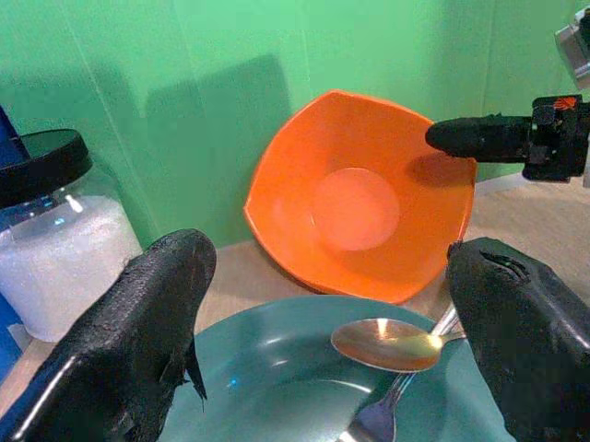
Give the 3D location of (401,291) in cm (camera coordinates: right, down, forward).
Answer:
(8.2, 5.5, 29.8)

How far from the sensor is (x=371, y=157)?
36.5cm

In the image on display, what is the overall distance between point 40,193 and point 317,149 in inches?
8.95

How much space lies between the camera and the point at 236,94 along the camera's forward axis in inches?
13.10

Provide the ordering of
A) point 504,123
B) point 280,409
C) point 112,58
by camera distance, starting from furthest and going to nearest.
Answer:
1. point 112,58
2. point 504,123
3. point 280,409

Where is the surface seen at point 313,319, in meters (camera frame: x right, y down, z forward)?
(0.011, 0.068, 0.260)

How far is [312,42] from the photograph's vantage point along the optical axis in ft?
1.065

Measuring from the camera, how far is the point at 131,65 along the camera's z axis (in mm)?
304

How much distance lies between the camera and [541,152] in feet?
0.836

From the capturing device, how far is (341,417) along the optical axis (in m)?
0.218

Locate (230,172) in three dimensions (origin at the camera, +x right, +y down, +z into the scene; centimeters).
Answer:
(-6.6, -4.9, 36.7)

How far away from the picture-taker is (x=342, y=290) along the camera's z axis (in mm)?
294

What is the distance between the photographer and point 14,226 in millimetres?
256

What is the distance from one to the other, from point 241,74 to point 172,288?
290 millimetres

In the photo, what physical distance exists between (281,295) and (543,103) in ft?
0.796

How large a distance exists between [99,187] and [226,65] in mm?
147

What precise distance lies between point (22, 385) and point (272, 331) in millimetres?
200

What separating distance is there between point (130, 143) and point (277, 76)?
0.472 feet

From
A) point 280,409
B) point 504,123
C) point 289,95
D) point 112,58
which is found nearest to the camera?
point 280,409

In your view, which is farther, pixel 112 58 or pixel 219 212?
pixel 219 212

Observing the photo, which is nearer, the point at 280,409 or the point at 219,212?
the point at 280,409

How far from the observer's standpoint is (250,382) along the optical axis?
9.52 inches

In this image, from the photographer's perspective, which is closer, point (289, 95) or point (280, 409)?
point (280, 409)
